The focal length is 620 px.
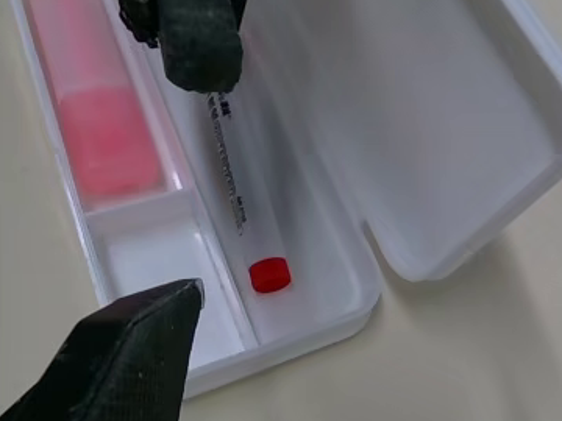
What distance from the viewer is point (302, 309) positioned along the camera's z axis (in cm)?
20.6

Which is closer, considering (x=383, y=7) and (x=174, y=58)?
(x=174, y=58)

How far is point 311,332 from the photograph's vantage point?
0.645ft

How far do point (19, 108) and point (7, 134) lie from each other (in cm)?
1.2

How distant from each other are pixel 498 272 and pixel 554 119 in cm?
9.6

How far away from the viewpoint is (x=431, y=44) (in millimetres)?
175

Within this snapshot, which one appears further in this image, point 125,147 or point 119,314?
point 125,147

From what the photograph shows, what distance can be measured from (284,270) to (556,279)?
104mm

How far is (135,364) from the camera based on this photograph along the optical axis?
0.077m

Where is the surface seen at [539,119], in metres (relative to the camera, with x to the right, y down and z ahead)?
(0.062, -0.022, 0.142)

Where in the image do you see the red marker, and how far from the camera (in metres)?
(234, 176), 0.225 metres

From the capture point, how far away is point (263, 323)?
0.664 feet

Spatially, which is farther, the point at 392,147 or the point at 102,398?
the point at 392,147

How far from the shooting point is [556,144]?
0.139 metres

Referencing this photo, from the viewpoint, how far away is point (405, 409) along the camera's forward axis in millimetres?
193

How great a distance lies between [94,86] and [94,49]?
0.021 m

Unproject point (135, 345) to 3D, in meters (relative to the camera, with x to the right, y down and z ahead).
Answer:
(-0.018, 0.017, 0.078)

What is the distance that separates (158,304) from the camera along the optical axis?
0.088m
